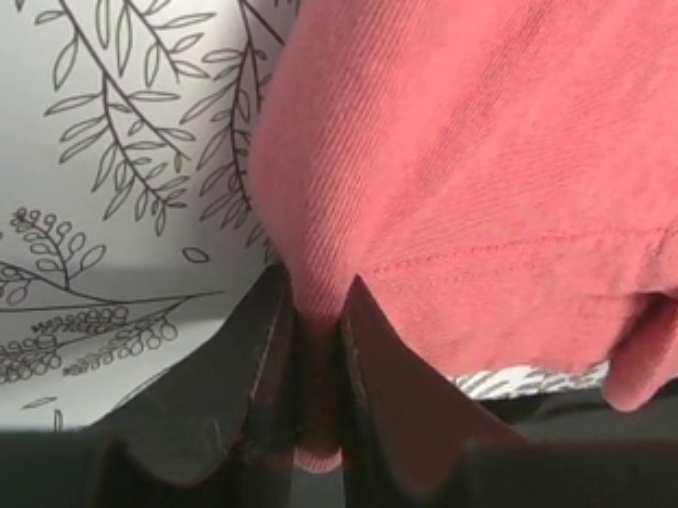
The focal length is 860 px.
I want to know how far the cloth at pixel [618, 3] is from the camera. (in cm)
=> Estimated at 13.9 centimetres.
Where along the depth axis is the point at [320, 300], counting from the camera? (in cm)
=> Depth: 13.0 centimetres.
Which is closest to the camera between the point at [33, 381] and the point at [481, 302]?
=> The nearer one is the point at [33, 381].
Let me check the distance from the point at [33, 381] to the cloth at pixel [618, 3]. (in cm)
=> roughly 11.3 centimetres
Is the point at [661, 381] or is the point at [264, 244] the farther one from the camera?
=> The point at [661, 381] is farther.
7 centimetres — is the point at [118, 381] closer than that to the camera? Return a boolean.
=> False
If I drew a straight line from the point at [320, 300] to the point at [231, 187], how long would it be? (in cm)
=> Around 2.2 centimetres, point to point.
